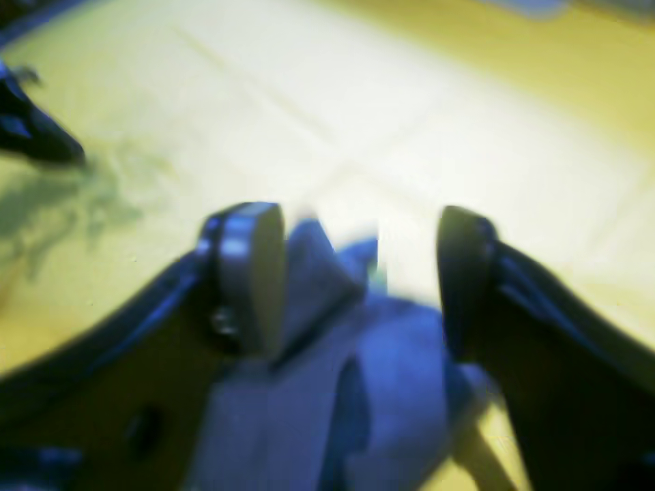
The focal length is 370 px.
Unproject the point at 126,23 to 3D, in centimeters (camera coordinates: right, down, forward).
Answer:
(-33.1, -36.9, 64.4)

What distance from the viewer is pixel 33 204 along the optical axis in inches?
17.28

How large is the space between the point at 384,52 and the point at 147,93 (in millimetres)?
324

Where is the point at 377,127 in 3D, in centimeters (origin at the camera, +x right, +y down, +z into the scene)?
(5.8, -13.3, 42.0)

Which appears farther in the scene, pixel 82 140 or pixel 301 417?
pixel 82 140

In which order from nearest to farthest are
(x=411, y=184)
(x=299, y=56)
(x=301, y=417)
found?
(x=301, y=417), (x=411, y=184), (x=299, y=56)

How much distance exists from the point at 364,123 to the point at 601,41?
0.328 meters

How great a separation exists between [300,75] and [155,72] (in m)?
0.215

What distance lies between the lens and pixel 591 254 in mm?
295

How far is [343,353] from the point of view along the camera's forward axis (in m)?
0.266

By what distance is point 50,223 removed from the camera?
0.419 m

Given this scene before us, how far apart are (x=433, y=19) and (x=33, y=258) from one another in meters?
0.571

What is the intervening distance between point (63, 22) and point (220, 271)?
2.738ft

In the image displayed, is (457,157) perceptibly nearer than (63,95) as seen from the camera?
Yes

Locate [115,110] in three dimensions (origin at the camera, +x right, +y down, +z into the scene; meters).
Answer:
(-0.276, -0.178, 0.511)

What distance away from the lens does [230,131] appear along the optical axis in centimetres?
45.5

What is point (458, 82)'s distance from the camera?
44.1 cm

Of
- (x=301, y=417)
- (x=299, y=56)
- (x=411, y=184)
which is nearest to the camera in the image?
(x=301, y=417)

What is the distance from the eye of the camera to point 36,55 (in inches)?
24.69

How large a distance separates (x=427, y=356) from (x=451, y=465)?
0.066m

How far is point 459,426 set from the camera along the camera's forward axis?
23.1cm

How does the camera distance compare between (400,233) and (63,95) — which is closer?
(400,233)

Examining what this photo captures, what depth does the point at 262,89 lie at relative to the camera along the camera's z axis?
489 mm
